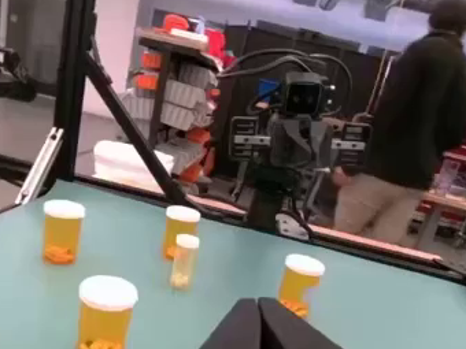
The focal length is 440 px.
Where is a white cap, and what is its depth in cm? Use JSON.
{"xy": [107, 292], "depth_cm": 34.5}
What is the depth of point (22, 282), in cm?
45.7
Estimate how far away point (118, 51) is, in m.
4.52
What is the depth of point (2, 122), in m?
4.04
